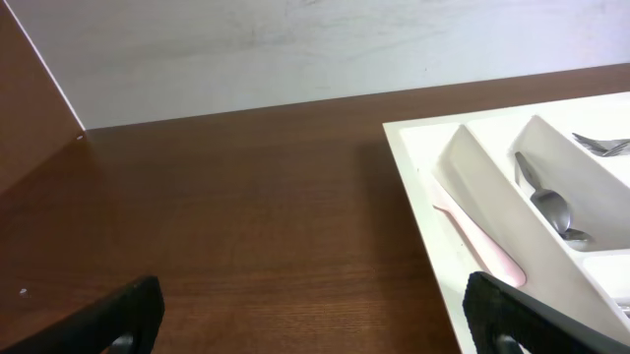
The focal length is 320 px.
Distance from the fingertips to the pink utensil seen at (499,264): 23.9 cm.
